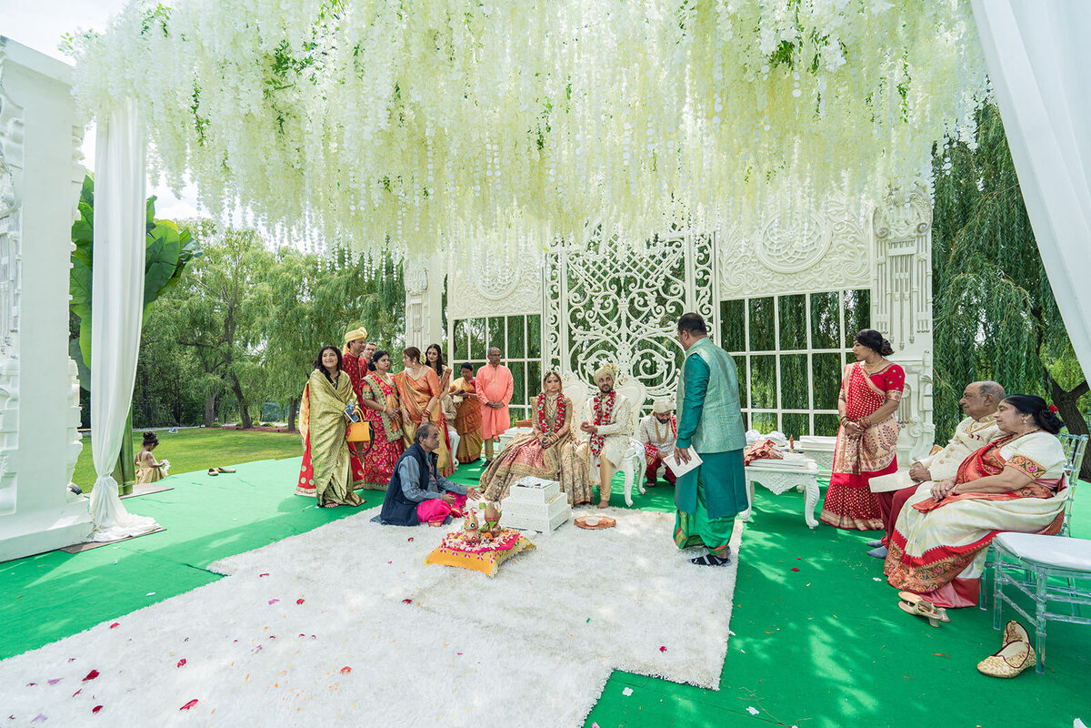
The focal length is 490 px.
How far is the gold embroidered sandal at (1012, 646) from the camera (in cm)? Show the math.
Opposite edges: (1019, 623), (982, 673)
Physical span ~ 24.1 cm
Span in pixels = sqrt((1019 - 982)**2 + (673 - 623)**2) = 62 px
Depth = focal length * physical span / span in pixels = 490 * 24.1 / 62 = 190.5 cm
